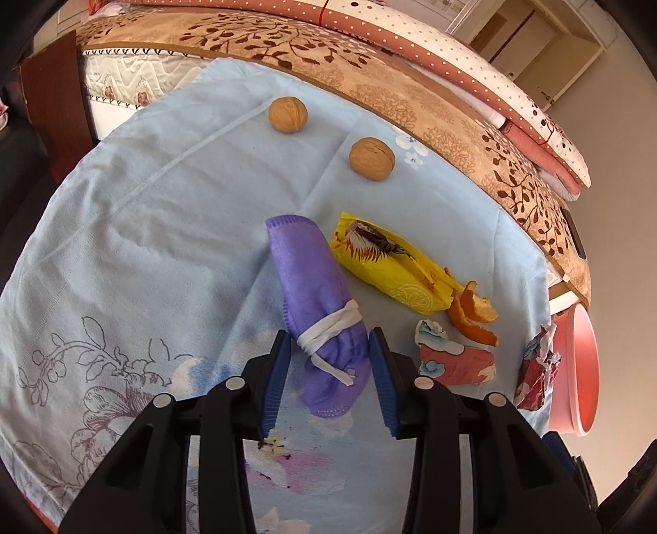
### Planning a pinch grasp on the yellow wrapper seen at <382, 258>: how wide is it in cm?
3.4cm

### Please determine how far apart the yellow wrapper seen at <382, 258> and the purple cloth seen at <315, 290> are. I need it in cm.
5.1cm

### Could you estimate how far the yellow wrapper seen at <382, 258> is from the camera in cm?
14.6cm

